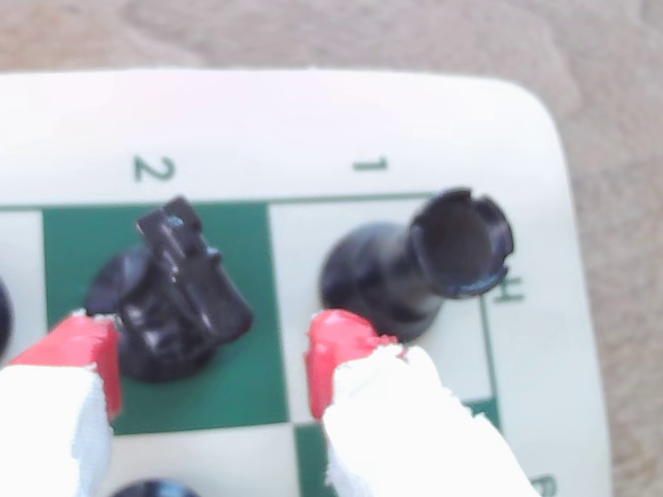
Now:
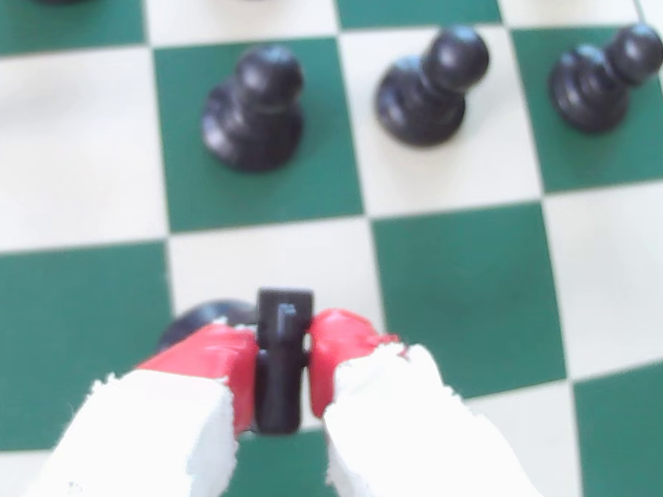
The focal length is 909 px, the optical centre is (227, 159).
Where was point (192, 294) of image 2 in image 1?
out of view
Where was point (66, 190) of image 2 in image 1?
out of view
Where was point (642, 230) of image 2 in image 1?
out of view
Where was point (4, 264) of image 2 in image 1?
out of view
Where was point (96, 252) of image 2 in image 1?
out of view
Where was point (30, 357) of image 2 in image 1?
out of view
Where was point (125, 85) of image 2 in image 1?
out of view
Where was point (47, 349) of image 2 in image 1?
out of view
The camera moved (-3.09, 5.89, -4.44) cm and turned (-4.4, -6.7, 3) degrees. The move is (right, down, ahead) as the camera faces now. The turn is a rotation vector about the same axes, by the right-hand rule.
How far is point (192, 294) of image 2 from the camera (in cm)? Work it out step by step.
Match in image 1: out of view, so can't triangulate
Depth ≈ 16.1 cm
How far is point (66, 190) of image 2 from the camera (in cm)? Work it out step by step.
Match in image 1: out of view, so can't triangulate
Depth ≈ 16.5 cm
